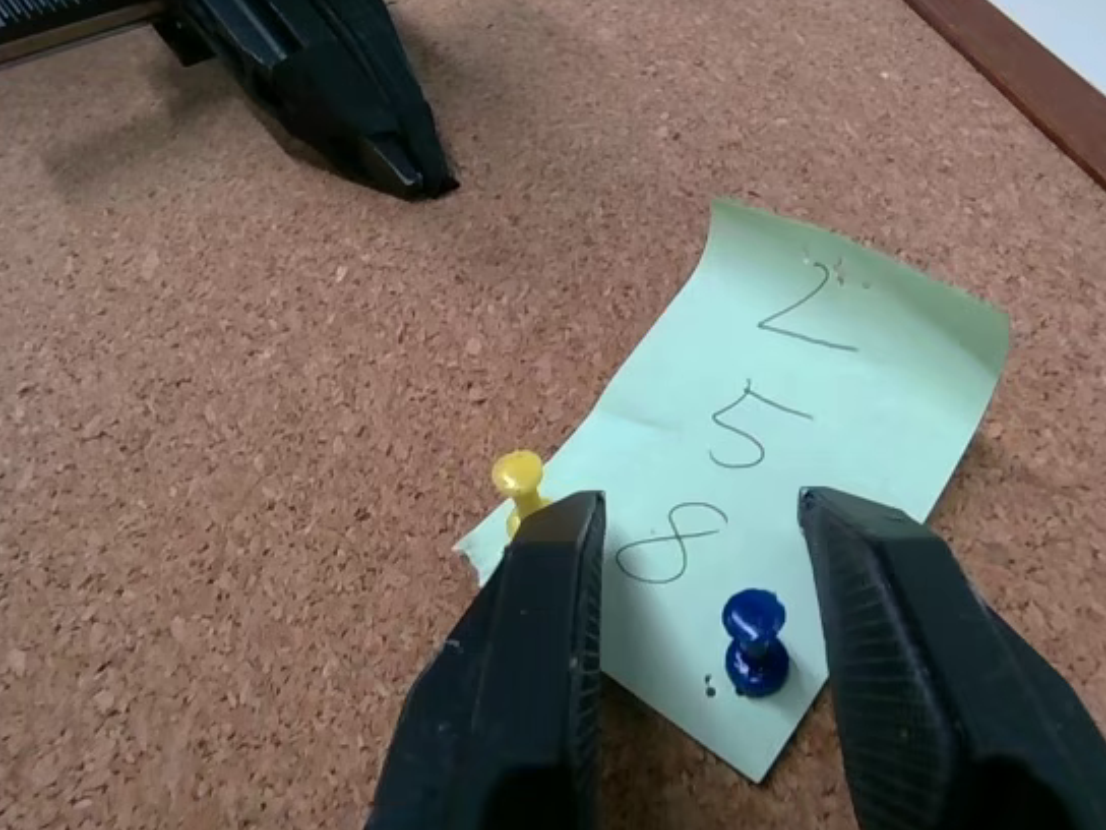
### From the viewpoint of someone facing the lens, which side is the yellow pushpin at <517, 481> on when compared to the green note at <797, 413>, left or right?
right

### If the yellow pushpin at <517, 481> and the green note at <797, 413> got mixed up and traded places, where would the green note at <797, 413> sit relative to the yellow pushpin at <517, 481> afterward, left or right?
left

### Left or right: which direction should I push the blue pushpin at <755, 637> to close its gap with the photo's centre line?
left

